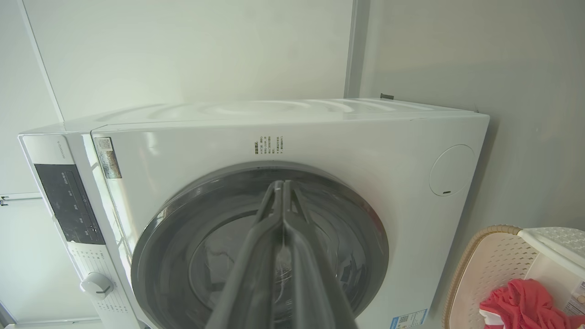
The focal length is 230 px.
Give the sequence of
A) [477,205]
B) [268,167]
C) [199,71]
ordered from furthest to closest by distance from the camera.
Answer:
1. [199,71]
2. [477,205]
3. [268,167]

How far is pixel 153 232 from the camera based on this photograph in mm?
364

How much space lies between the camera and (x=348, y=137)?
0.40 m

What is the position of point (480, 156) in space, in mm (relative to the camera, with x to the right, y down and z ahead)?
(425, -57, 498)

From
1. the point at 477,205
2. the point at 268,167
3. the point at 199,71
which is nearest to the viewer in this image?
the point at 268,167

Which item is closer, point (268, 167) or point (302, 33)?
point (268, 167)

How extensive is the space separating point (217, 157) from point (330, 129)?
19.6 centimetres

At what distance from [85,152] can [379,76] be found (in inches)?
37.69

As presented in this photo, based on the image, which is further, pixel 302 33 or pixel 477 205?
pixel 302 33

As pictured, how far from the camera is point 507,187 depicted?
1.440 feet

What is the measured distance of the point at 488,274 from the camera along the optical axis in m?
0.39

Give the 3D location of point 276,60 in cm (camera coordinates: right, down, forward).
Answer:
(-6.7, -50.9, 93.3)

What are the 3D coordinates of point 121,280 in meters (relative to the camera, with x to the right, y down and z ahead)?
(-0.363, 0.209, 0.468)

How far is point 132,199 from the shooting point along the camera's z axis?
0.38m

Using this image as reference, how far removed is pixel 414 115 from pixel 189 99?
862 millimetres

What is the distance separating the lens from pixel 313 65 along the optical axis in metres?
0.97

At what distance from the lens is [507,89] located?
0.43 m

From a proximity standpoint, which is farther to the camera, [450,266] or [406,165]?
[450,266]

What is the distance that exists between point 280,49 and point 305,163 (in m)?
0.73

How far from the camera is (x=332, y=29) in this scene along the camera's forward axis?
92.0 cm

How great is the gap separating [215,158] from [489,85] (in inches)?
22.90

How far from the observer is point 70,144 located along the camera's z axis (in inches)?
14.03

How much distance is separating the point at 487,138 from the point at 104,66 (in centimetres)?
125.5
